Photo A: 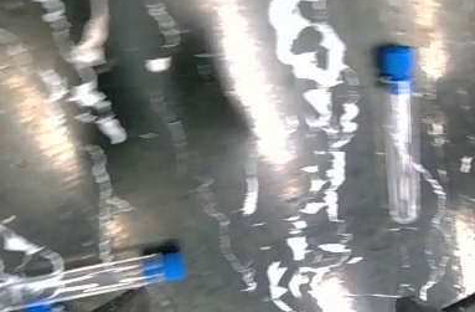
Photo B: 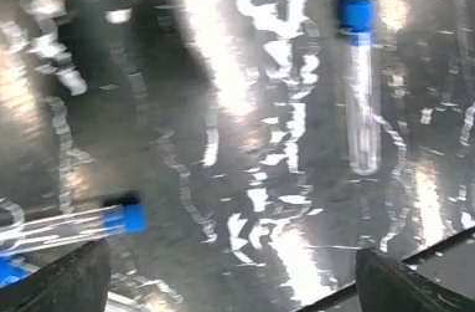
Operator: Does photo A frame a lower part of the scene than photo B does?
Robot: No.
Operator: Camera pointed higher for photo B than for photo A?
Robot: No.
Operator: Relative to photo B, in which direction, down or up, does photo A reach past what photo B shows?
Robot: Up.
